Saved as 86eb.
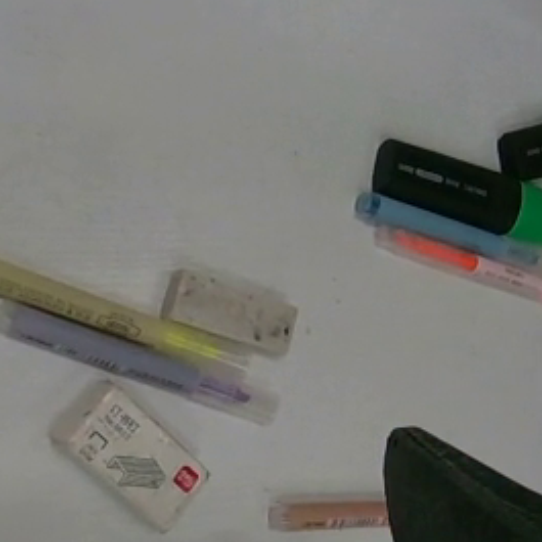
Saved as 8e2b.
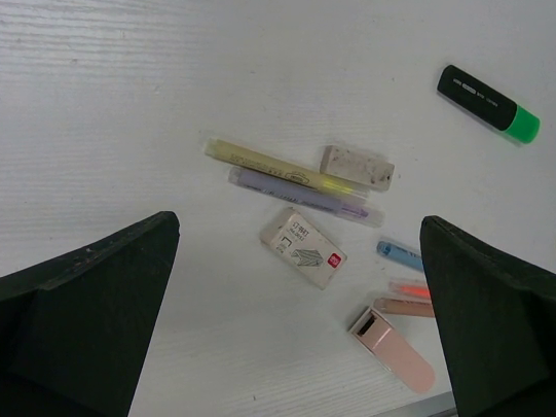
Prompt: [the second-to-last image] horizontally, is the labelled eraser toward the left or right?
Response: left

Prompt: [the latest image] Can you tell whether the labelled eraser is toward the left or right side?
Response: right

